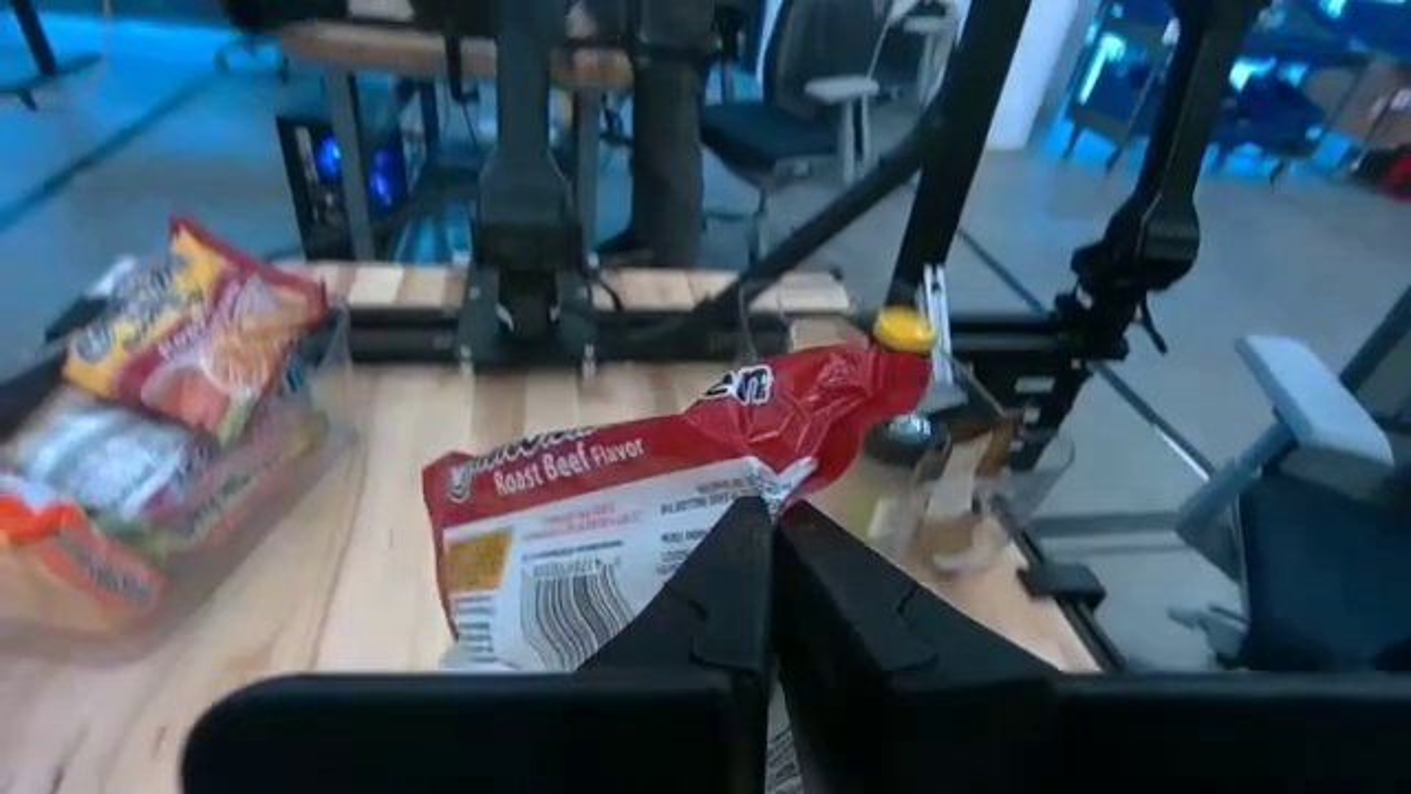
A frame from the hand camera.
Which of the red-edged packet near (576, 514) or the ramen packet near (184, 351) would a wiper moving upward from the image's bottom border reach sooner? The red-edged packet.
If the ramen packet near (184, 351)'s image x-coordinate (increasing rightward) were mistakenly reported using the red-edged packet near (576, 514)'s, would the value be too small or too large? Too large.
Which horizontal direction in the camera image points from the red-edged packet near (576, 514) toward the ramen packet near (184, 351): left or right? Left.
